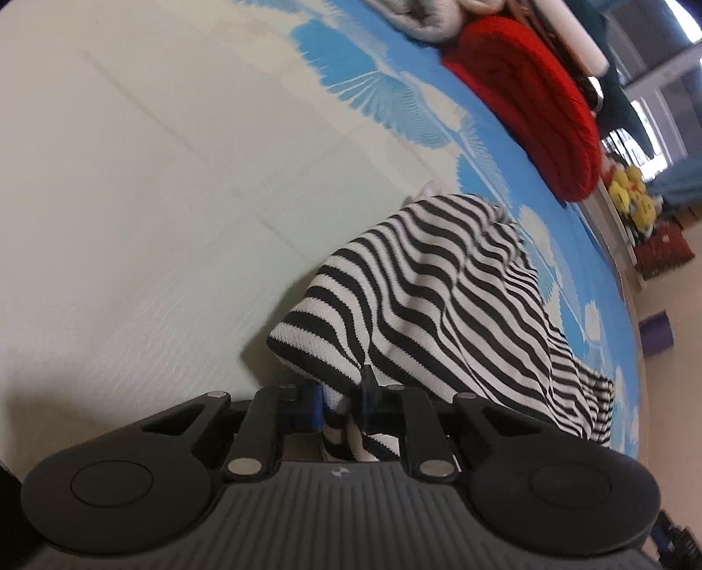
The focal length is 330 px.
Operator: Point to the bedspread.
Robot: (154, 184)
